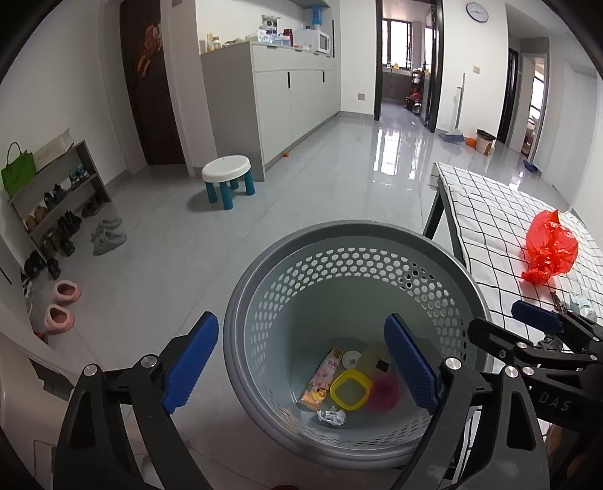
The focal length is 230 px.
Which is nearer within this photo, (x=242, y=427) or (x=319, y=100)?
(x=242, y=427)

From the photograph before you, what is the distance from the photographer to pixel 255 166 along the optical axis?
4.238 ft

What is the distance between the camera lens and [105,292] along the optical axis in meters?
0.772

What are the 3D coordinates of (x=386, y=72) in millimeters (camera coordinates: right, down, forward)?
(1551, -3306, 3086)

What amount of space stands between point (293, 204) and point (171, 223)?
0.669 meters

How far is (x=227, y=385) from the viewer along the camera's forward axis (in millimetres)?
552

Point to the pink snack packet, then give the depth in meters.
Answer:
(320,381), 0.363 meters

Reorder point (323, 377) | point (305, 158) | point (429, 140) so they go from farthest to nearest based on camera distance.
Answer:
1. point (429, 140)
2. point (305, 158)
3. point (323, 377)

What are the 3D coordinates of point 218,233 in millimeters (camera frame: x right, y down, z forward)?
(-386, -85, 1015)

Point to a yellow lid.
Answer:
(349,390)

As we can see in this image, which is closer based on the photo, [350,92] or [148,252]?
[148,252]

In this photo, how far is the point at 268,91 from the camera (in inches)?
42.47

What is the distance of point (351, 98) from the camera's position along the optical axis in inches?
98.15

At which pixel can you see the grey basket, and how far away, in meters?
(351,241), 0.293 meters

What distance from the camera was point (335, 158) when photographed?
62.84 inches

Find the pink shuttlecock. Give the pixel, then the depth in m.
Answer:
(384,392), 0.314 m

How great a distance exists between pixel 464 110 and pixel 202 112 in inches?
111.77

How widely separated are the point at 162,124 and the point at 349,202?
169.1cm

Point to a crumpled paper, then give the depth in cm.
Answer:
(332, 417), 30.8 cm

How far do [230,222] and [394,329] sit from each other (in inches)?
41.77

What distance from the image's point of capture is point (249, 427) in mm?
463

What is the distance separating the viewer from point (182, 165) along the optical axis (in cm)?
169.1
